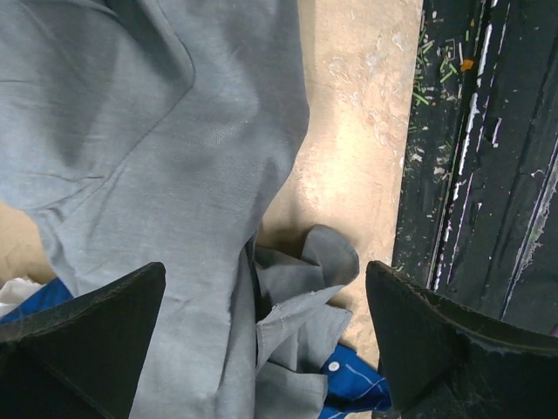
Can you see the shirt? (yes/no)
Yes.
